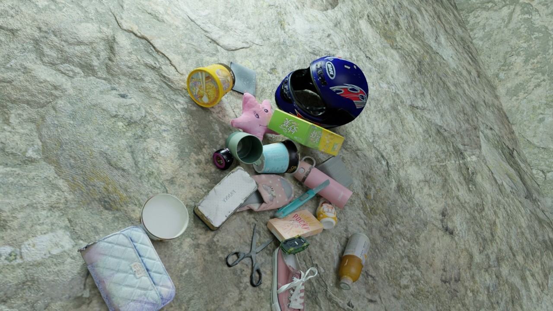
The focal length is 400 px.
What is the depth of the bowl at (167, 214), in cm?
94.1
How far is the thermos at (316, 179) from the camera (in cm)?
126.0
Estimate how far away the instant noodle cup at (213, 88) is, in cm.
120.7
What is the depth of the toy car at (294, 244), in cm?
107.6
